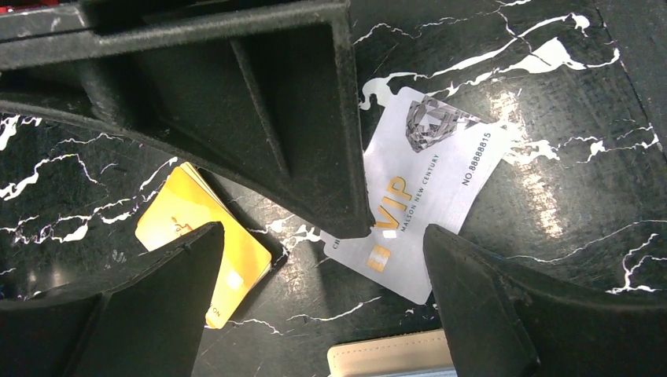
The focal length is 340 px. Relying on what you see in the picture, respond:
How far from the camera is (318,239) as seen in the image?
0.183m

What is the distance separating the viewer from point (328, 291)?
0.588 feet

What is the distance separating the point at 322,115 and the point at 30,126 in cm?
30.8

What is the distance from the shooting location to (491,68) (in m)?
0.160

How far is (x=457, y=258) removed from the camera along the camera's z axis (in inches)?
4.41

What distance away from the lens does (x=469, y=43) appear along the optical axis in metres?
0.165

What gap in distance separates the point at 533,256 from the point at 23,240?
356 millimetres

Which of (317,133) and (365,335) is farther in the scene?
(365,335)

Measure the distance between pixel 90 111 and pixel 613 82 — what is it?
19.3 centimetres

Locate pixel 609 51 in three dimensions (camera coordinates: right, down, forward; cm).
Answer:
(12.2, -6.0, 14.5)

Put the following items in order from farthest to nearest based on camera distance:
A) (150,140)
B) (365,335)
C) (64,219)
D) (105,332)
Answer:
(64,219) → (365,335) → (150,140) → (105,332)

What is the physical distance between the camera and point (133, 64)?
85 mm

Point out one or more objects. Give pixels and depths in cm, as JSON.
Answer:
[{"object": "orange-yellow card", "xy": [240, 253], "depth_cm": 18.6}]

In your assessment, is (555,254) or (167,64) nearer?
(167,64)

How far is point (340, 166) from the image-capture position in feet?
0.341

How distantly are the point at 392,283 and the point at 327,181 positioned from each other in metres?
0.075

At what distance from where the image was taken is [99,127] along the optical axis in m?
0.087

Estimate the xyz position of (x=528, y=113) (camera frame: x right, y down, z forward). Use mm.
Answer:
(91, -36, 153)
